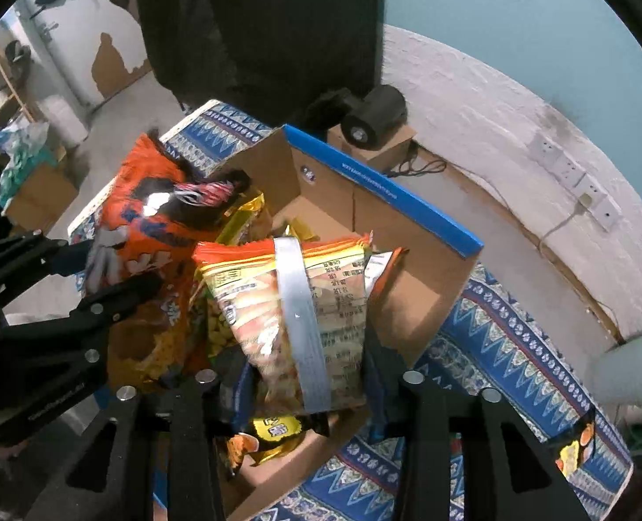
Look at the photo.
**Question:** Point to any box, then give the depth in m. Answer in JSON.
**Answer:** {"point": [408, 290], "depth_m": 0.28}

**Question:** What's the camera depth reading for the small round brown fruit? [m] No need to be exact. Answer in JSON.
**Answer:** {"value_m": null}

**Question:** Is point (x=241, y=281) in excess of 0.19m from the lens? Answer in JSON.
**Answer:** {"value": false}

